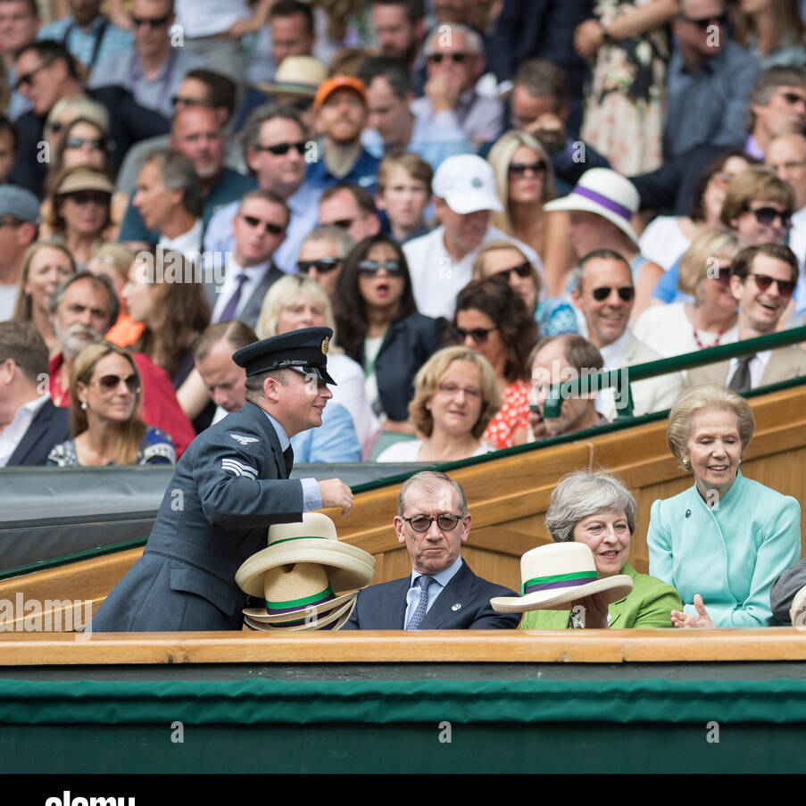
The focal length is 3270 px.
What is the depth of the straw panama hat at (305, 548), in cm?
882.0
